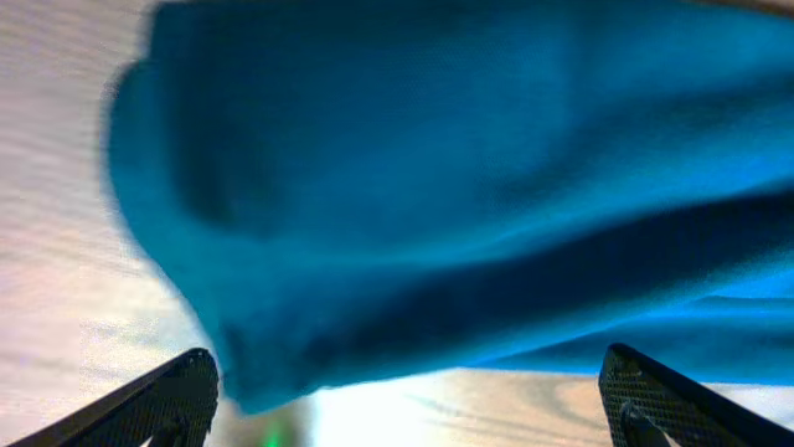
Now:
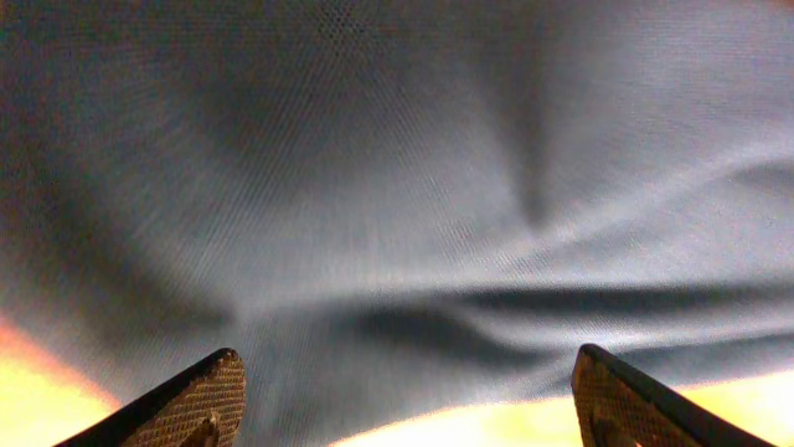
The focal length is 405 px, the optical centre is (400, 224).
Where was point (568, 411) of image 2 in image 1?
[596, 399]
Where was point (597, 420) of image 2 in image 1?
on the gripper
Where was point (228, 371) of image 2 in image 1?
on the gripper
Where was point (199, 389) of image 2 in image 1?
on the gripper
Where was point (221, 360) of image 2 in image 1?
on the gripper
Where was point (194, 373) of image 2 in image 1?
on the gripper
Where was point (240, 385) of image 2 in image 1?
on the gripper
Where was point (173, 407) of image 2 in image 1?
on the gripper
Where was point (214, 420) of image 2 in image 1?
on the gripper
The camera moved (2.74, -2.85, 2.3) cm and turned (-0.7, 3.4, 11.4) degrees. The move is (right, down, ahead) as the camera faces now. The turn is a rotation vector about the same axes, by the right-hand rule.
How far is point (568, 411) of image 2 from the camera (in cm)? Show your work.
Same point in image 1: (596, 399)
Lens distortion: small
Without the rotation = (596, 399) rotated by (0.7, -3.4, -11.4) degrees = (595, 350)
Parallax in y = 350 - 411 = -61 px
Pixels from centre = 350 - 224 = 126 px
Depth = (focal length × move down - pixels from centre × move ahead) / parallax = (405 × (-2.85) - 126 × 2.3) / (-61) = (-1154.25 - 289.8) / (-61) = -1444.05 / (-61) = 23.7 cm
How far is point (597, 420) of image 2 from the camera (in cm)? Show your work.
Same point in image 1: it moves with the camera, so can't triangulate
Depth by eye ≈ 8.4 cm
